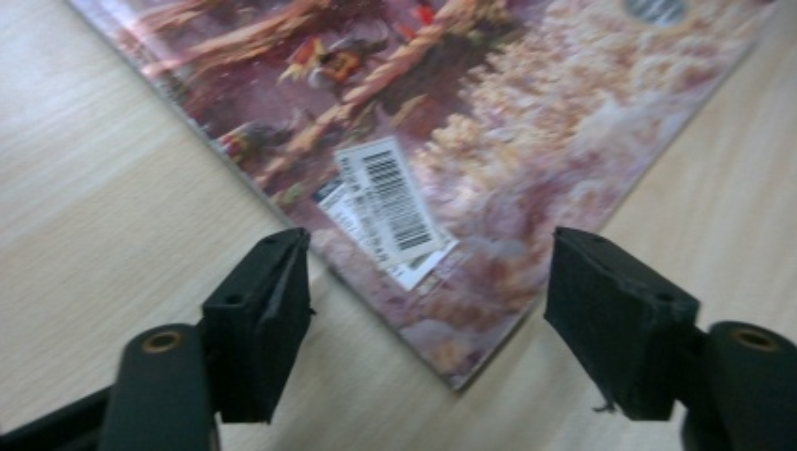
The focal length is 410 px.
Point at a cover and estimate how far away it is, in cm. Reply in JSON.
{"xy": [440, 126], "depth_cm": 12.9}
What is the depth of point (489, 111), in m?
0.133
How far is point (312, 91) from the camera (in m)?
0.133
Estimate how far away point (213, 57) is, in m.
0.137
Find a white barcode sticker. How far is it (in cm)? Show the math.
Location: (399, 230)
Opposite edges: (358, 214), (414, 188)
Size in the image = √((414 - 358)² + (214 - 188)²) = 62 px
Physical size ≈ 1.8 cm
Depth = focal length · physical size / size in the image = 410 · 1.8 / 62 = 11.9 cm
